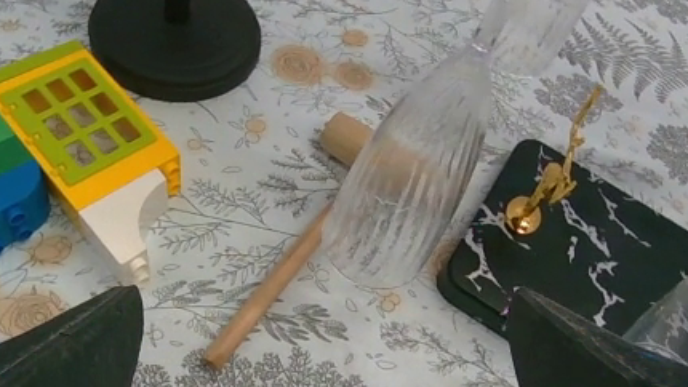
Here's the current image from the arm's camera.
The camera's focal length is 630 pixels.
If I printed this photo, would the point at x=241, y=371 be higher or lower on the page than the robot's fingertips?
lower
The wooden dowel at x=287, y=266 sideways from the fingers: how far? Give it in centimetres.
2.4 centimetres left
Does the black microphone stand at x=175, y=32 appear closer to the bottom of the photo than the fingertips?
no
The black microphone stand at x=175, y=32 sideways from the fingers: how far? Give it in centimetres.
10.4 centimetres left
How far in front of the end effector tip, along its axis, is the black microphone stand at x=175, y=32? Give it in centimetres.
28.2 centimetres
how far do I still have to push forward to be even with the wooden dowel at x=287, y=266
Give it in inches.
4.9 inches
